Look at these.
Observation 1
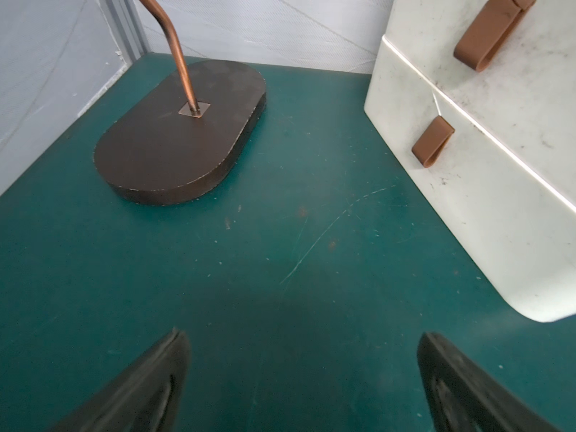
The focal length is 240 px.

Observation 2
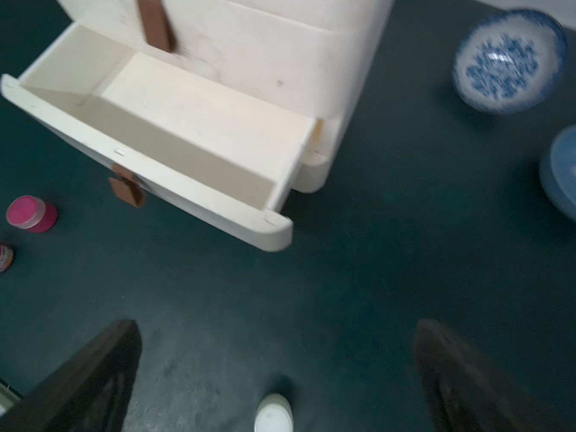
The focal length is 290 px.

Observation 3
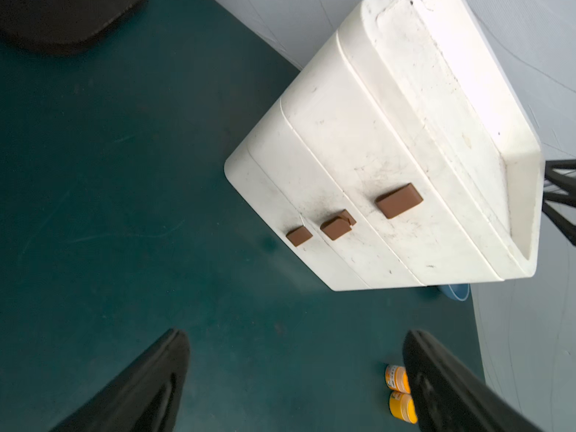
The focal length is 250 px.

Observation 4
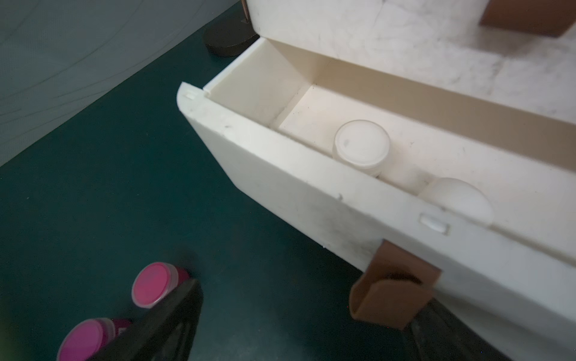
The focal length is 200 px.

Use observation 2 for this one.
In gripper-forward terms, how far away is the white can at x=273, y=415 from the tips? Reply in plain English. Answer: 7.6 centimetres from the fingertips.
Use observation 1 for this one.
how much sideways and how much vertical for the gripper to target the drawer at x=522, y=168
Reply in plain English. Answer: Just 12.9 centimetres to the right and 4.4 centimetres up.
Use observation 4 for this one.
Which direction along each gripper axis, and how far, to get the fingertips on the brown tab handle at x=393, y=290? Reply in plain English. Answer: 3.6 centimetres to the right, 2.2 centimetres up and 1.4 centimetres back from the fingertips.
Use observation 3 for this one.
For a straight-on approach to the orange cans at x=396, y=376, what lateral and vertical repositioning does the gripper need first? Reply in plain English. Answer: Move 16.0 centimetres to the right and 32.4 centimetres down.
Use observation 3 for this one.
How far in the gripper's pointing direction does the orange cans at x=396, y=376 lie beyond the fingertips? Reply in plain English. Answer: It's 17.6 centimetres.
